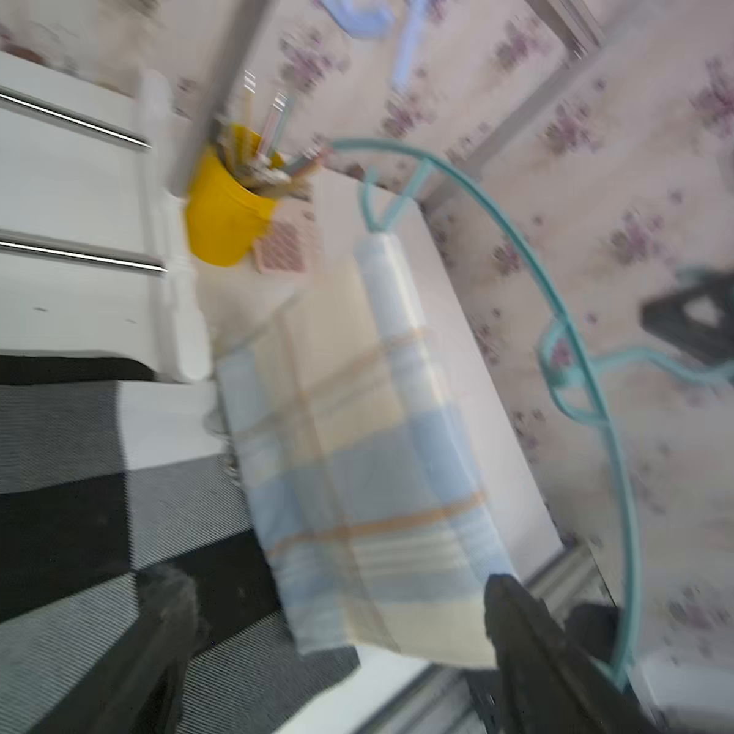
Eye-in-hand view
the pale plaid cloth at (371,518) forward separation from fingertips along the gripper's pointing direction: 15 cm
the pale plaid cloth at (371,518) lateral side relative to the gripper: Right
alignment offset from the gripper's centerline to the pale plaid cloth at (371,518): 2 cm right and 13 cm down
